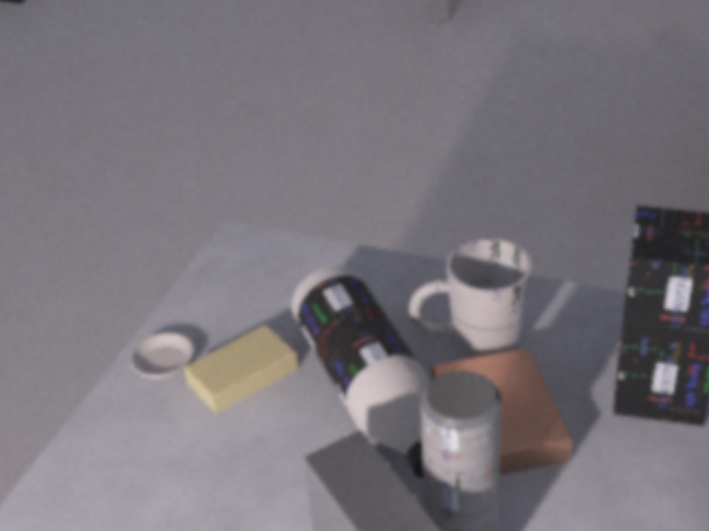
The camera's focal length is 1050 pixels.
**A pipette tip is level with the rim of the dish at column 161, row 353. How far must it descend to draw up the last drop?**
0.009 m

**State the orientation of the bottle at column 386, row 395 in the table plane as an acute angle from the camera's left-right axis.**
68°

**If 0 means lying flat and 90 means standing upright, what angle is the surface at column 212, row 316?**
0°

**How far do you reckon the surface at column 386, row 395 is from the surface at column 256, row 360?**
0.145 m

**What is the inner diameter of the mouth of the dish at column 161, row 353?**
0.049 m

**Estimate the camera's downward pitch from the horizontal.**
39°

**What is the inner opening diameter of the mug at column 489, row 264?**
0.066 m

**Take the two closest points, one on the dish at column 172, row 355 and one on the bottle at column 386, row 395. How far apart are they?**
0.090 m

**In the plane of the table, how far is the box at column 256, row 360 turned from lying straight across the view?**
37°

